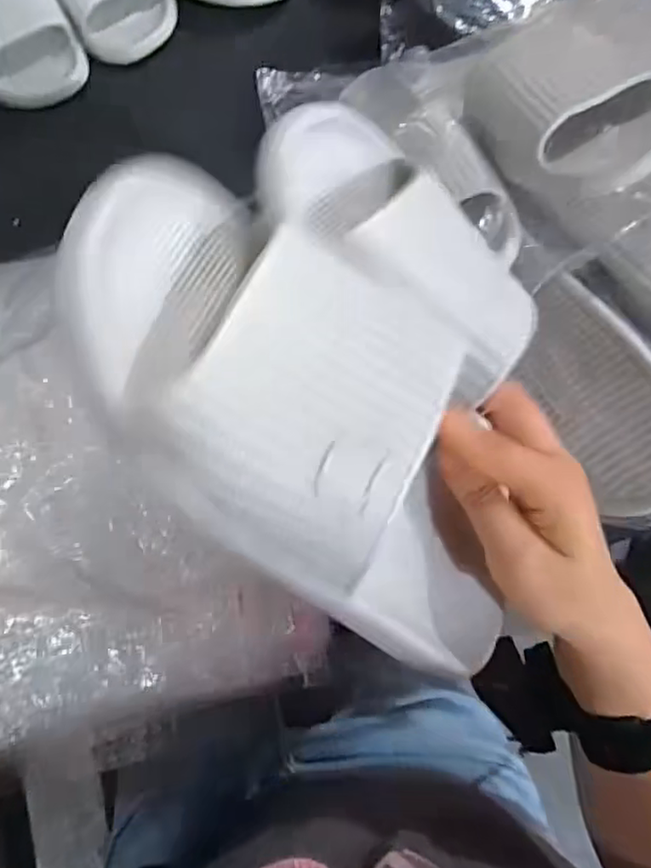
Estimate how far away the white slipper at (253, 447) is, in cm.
23.8
